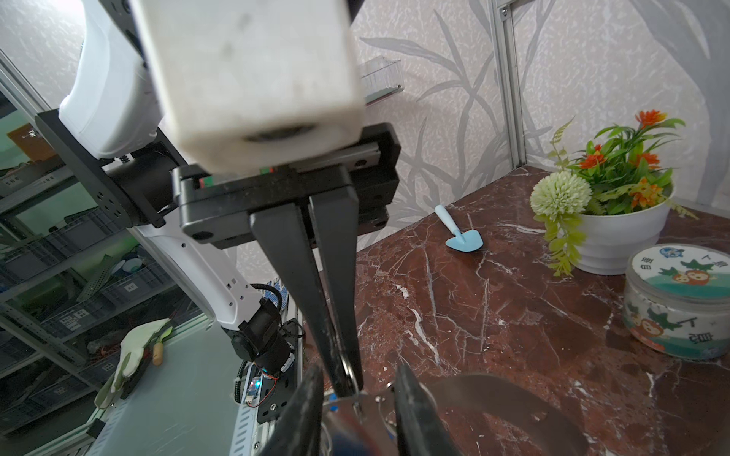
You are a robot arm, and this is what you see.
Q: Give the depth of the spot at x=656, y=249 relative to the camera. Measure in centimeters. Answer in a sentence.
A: The depth of the spot at x=656, y=249 is 29.8 centimeters.
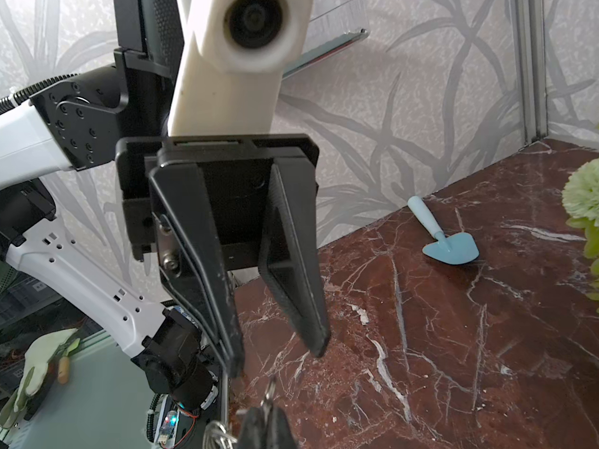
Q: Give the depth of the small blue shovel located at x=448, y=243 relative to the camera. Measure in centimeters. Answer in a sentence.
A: The depth of the small blue shovel located at x=448, y=243 is 55.2 centimeters.
